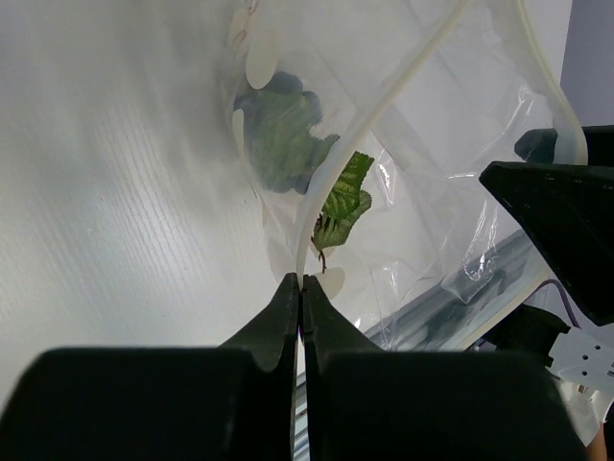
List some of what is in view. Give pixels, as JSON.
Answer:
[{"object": "zipper", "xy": [412, 68]}]

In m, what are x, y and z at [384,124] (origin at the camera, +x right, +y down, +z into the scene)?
(0.078, -0.113, 0.384)

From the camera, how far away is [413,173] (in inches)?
17.09

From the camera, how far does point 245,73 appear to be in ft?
0.915

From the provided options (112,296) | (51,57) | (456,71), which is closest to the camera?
(51,57)

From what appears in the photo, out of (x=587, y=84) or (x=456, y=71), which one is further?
(x=587, y=84)

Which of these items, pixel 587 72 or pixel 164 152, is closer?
pixel 164 152

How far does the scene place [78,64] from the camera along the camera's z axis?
0.221 m

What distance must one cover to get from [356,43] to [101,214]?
0.253 m

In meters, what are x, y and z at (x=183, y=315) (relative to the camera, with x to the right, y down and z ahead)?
(-0.104, 0.068, 0.310)

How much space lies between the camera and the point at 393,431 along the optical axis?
3.0 cm

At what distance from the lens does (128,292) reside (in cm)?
27.7

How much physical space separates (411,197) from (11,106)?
37.5 cm

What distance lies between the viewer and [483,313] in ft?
1.906

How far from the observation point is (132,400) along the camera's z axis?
0.031 metres

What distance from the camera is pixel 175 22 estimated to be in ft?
0.802

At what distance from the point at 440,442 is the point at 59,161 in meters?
0.266

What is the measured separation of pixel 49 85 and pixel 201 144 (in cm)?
9.7
